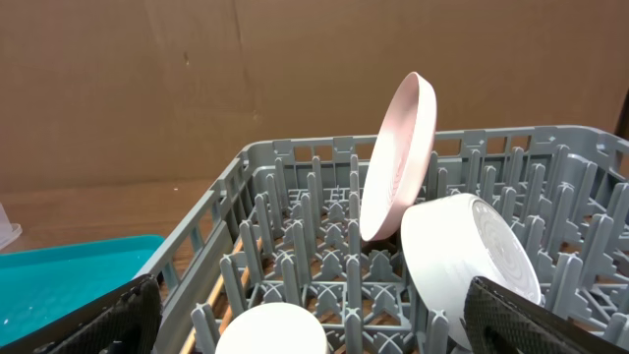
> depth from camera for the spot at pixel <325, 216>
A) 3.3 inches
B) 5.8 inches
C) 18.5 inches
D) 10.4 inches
C
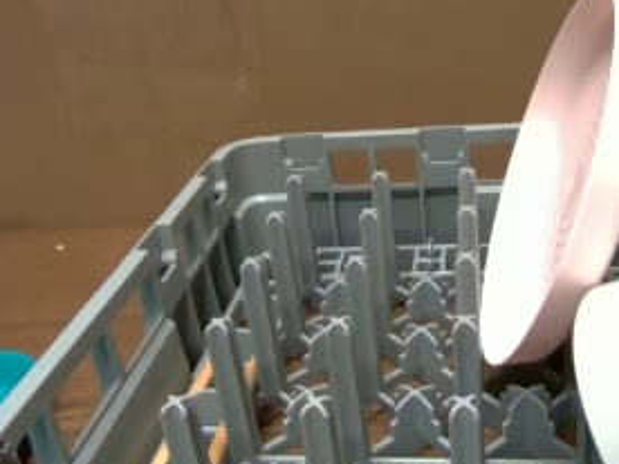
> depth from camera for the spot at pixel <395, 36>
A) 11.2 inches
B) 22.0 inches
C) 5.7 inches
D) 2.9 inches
B
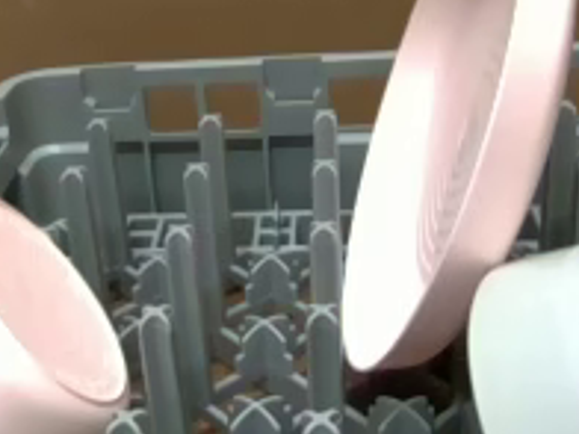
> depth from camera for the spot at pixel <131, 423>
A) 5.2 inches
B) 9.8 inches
B
